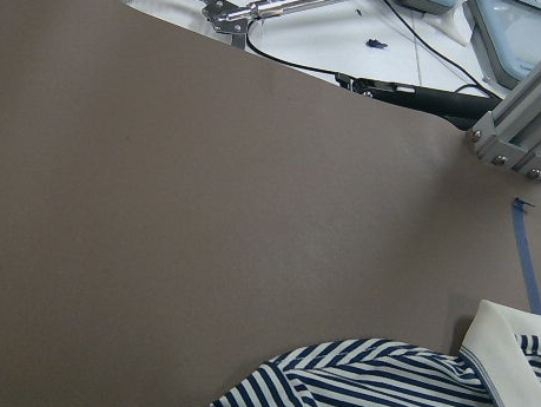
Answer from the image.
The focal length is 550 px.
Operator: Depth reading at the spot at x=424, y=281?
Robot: 13.2 inches.
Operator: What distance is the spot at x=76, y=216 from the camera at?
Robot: 10.8 inches.
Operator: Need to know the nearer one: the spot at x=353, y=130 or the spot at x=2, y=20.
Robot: The spot at x=2, y=20.
